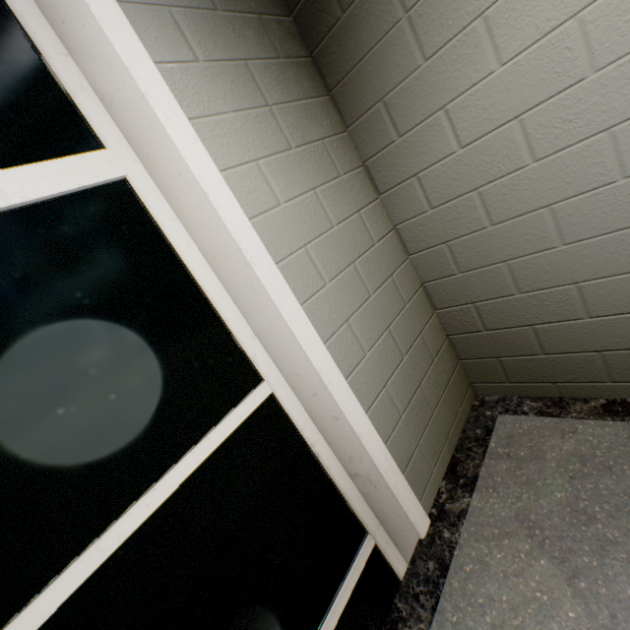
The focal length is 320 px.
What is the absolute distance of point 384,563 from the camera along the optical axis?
4.63 feet

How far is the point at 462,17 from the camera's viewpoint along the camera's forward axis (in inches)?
40.8

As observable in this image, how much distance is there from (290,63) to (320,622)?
7.12 feet

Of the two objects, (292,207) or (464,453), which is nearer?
(292,207)

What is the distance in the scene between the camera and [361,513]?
1.34 m

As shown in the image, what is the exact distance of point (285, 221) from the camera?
1132mm

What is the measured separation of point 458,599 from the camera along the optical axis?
1062mm

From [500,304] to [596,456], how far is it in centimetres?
68

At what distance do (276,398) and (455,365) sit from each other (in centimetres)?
108

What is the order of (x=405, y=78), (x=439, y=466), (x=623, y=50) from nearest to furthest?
(x=623, y=50)
(x=405, y=78)
(x=439, y=466)

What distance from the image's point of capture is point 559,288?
4.23 ft

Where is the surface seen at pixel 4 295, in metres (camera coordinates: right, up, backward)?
(-0.75, 0.05, -0.76)

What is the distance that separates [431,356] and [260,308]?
973 mm

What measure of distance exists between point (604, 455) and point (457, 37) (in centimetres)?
162

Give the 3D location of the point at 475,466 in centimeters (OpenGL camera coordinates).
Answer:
(74, -70, -145)

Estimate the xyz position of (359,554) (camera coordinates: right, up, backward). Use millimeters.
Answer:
(186, -995, -1308)

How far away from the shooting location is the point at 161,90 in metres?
0.89

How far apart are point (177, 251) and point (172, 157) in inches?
11.0

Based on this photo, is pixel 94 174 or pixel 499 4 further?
pixel 499 4

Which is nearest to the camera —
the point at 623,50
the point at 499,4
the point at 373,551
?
the point at 623,50

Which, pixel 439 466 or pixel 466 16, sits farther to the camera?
pixel 439 466

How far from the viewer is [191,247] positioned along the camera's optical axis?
1.06m

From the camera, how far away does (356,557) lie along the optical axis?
1.30 metres
